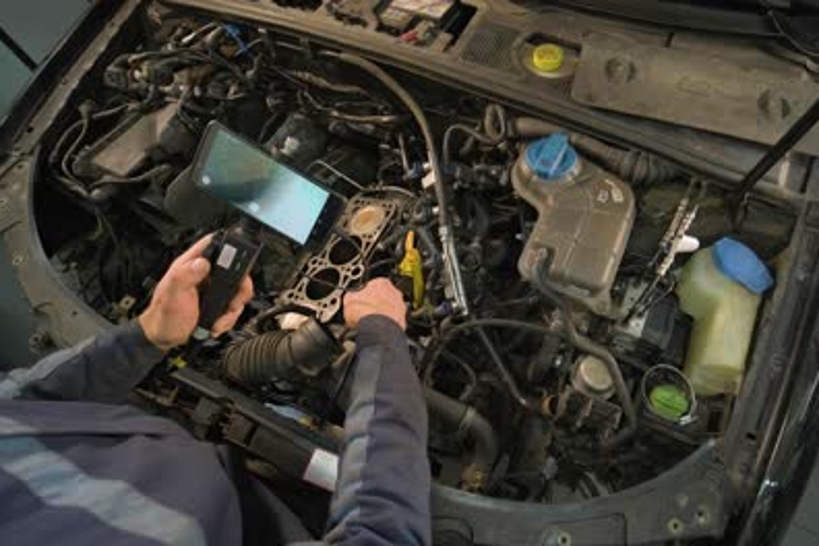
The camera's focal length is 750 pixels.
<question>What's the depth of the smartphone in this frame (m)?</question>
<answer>roughly 1.11 m</answer>
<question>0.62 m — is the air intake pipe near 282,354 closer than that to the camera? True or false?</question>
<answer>false</answer>
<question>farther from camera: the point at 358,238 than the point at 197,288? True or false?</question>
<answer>true</answer>
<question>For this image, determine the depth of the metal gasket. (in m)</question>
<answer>roughly 1.24 m</answer>
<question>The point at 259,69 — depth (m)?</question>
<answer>roughly 1.37 m</answer>
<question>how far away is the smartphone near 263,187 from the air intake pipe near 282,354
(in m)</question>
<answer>roughly 0.25 m</answer>
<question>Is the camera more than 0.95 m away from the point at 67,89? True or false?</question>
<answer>true</answer>
